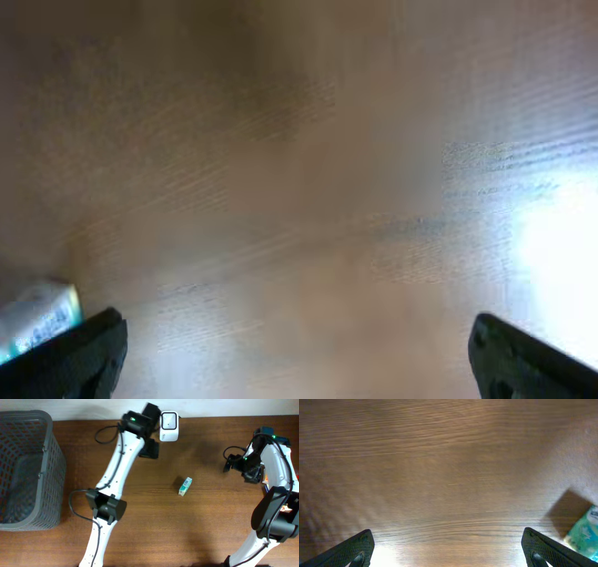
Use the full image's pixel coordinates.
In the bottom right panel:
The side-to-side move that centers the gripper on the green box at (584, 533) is 20.6 cm right.
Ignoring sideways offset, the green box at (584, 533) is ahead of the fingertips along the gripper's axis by 10.1 cm.
